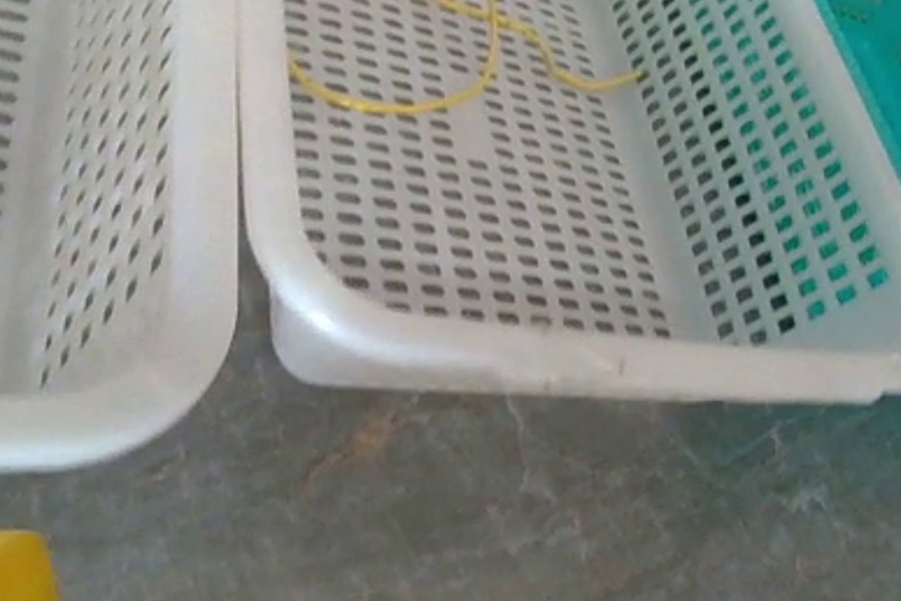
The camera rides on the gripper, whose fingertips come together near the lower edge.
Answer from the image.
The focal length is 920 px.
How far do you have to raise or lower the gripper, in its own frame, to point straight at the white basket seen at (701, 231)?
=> 4.4 in down.
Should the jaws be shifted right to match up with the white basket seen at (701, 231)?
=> Yes.
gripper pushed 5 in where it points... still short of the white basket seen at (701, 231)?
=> Yes.
